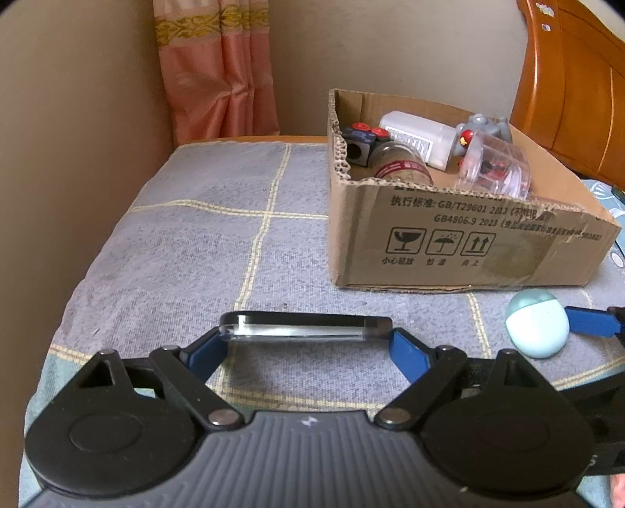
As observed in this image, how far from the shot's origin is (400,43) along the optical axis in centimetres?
60.6

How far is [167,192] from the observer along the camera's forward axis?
0.820ft

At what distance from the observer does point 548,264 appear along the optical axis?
0.522ft

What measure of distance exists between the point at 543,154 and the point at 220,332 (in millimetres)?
356

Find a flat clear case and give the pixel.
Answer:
[305,326]

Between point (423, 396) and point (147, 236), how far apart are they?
216 millimetres

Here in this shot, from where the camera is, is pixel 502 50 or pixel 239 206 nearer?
pixel 239 206

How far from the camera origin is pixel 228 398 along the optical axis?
0.129 m

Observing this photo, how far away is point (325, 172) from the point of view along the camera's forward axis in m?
0.285

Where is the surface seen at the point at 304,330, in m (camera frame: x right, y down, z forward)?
(-0.002, 0.029, 0.121)

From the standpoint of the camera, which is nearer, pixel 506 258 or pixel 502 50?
pixel 506 258

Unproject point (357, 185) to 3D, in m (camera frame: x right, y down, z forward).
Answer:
(0.022, -0.034, 0.127)

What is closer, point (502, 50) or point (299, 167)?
point (299, 167)

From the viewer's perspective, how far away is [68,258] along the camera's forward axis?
0.338m

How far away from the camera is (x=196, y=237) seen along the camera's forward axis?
0.207m

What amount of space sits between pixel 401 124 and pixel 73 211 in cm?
47.9

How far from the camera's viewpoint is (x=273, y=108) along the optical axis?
0.622m

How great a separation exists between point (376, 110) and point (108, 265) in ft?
1.077
